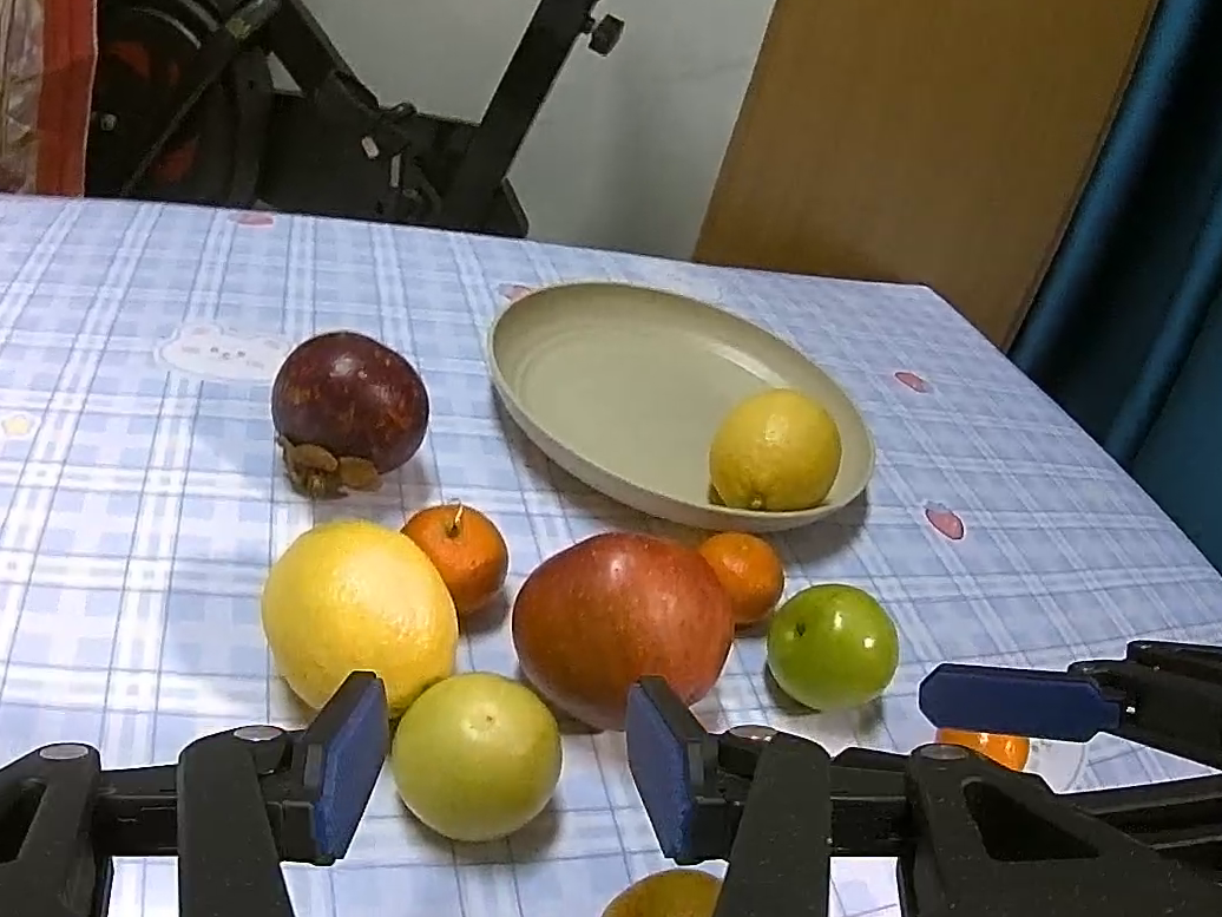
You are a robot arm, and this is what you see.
The dark purple mangosteen gets reached by a sideways scan starting at the image centre if the scan goes which way, right or left?
A: right B: left
B
Moving your eyes downward from the top of the picture, which do you hit first: the dark purple mangosteen or the pale green fruit at pixel (478, 757)?
A: the dark purple mangosteen B: the pale green fruit
A
A hand reaching in from which edge of the photo is more likely to knock the dark purple mangosteen, left or right?
A: left B: right
A
